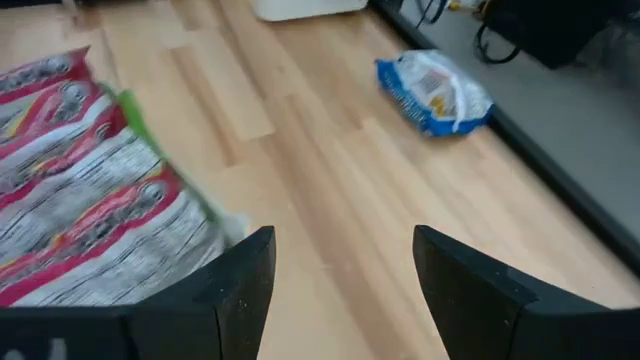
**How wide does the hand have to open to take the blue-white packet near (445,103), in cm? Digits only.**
8.6

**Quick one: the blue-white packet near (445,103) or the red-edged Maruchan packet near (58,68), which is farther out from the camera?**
blue-white packet

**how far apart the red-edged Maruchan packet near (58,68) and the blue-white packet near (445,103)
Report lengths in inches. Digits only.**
13.9

